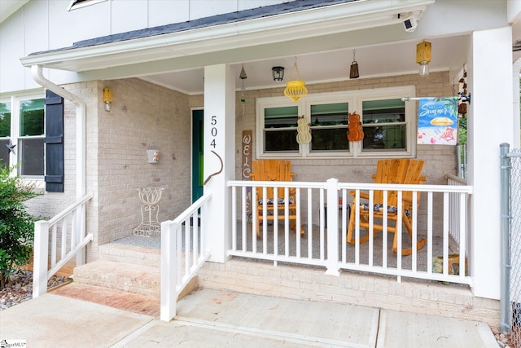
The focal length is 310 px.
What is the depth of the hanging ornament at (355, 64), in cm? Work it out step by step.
Edges: (354, 49), (354, 78)
True size ≈ 33.7 cm
Size in the image = 78 - 49 = 29 px
Depth = focal length · true size / size in the image = 310 · 33.7 / 29 = 360.2 cm
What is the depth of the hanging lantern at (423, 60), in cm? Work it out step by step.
Edges: (423, 40), (423, 76)
True size ≈ 32.6 cm
Size in the image = 76 - 40 = 36 px
Depth = focal length · true size / size in the image = 310 · 32.6 / 36 = 280.7 cm
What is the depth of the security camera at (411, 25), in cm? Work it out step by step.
Edges: (412, 16), (412, 32)
True size ≈ 12.2 cm
Size in the image = 32 - 16 = 16 px
Depth = focal length · true size / size in the image = 310 · 12.2 / 16 = 236.4 cm
